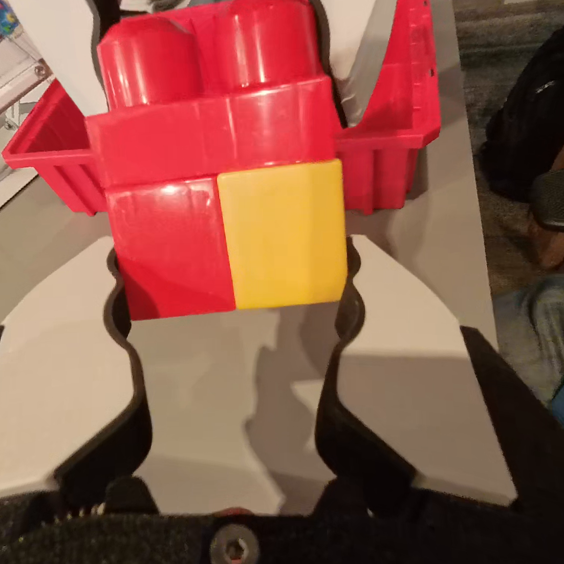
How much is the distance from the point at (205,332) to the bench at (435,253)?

21.6 cm

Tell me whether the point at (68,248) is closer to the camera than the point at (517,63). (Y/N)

Y

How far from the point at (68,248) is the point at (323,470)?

35.7 cm

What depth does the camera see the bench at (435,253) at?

37.9 cm

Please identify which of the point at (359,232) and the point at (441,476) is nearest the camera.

The point at (441,476)

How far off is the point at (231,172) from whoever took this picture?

10.3 cm

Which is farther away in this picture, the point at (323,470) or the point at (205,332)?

The point at (205,332)

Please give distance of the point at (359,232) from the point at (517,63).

178.9 cm

